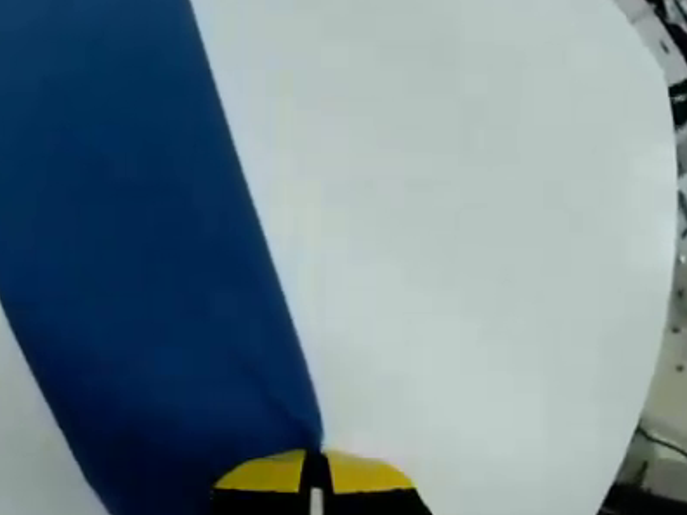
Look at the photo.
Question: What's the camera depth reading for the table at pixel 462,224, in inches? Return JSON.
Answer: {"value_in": 6.3}

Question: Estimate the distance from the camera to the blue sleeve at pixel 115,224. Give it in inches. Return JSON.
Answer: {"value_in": 4.2}

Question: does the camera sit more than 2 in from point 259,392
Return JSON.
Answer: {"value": true}

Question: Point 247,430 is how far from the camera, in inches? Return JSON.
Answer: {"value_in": 4.4}

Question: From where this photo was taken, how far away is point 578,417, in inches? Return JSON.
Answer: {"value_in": 6.8}

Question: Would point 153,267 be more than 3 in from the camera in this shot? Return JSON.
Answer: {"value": true}

